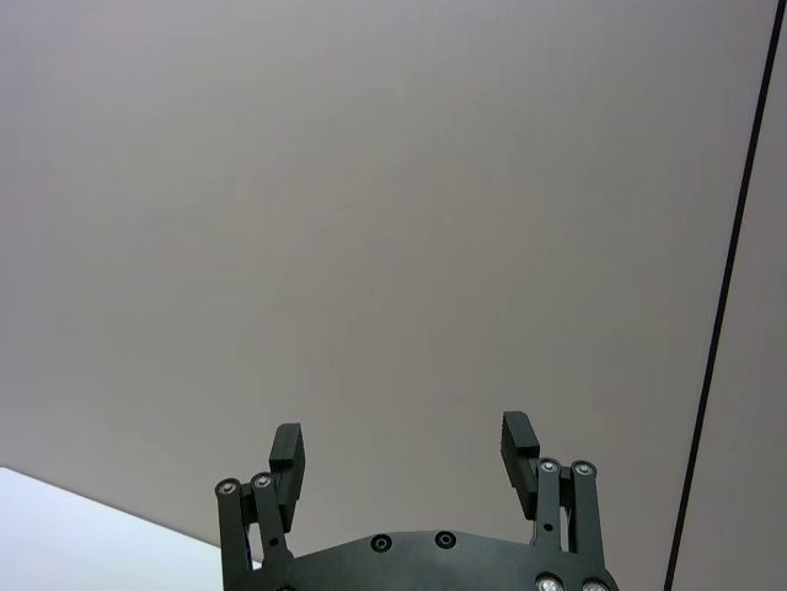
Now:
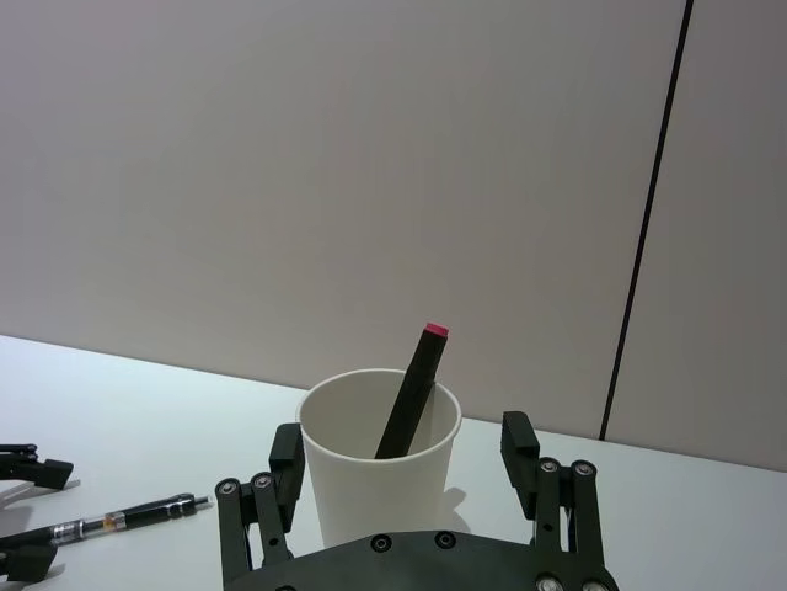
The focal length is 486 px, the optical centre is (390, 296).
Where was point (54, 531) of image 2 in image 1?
out of view
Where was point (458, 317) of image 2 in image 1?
[475, 510]
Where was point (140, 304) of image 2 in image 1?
[117, 436]
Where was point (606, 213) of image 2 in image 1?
[659, 413]
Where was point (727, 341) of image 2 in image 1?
out of view
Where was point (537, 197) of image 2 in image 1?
[579, 384]
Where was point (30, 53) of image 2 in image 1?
[81, 173]
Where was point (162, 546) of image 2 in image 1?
out of view
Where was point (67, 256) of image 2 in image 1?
[54, 371]
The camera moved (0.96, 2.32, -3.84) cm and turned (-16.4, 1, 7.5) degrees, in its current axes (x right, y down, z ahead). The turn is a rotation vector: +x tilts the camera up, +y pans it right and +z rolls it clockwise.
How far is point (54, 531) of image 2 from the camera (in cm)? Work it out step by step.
In image 1: out of view, so can't triangulate
Depth ≈ 31.0 cm
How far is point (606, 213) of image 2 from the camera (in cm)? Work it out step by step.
In image 1: (659, 413)
Lens distortion: small
Corrected for the turn = (659, 413) rotated by (16.4, -1, -7.5) degrees = (647, 237)
Disparity in x = 647 - 606 = 41 px
Pixels from centre = 647 - 390 = 257 px
Depth = (focal length · move right - pixels from centre · move ahead) / disparity = (486 · 0.96 - 257 · (-3.84)) / 41 = (466.56 - (-986.88)) / 41 = 1453.44 / 41 = 35.4 cm
